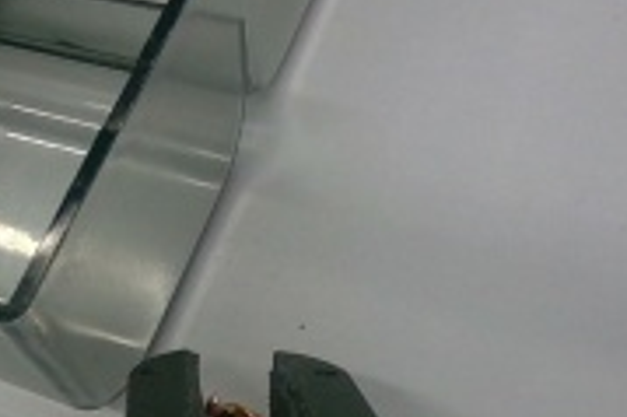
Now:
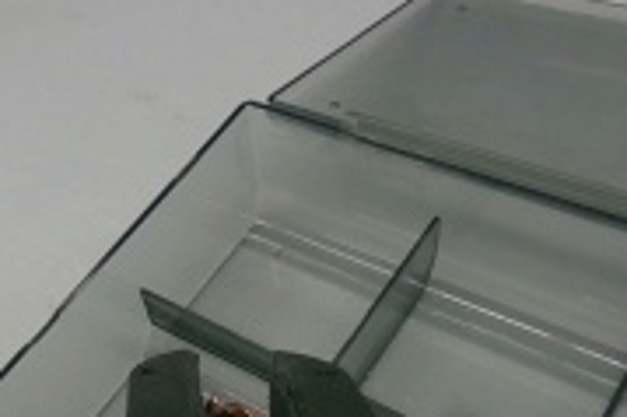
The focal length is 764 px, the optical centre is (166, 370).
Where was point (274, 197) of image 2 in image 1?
out of view
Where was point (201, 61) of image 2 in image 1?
out of view
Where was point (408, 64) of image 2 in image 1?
out of view
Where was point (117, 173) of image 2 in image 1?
out of view
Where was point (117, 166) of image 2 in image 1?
out of view
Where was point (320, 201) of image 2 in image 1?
out of view
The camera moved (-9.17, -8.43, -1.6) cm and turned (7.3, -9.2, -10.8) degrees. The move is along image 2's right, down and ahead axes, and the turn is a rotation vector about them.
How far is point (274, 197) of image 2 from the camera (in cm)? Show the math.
Match in image 1: out of view, so can't triangulate
Depth ≈ 24.8 cm
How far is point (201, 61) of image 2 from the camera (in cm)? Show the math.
Match in image 1: out of view, so can't triangulate
Depth ≈ 30.5 cm
